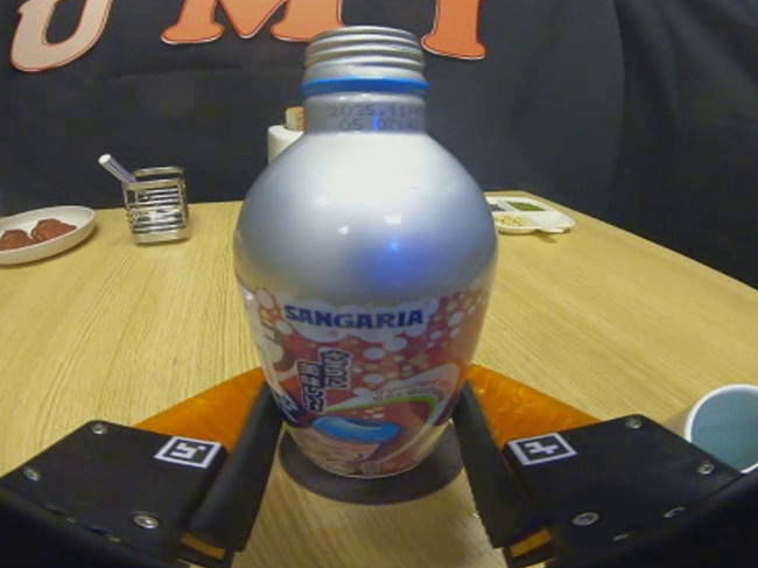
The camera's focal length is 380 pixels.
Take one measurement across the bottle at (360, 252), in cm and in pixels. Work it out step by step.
Real size ≈ 6.2 cm
Opposite edges: (240, 288), (489, 215)
Apparent size = √((489 - 240)² + (288 - 215)²) = 259 px
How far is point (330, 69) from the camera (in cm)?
8.0
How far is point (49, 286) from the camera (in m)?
0.296
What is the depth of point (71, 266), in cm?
34.3
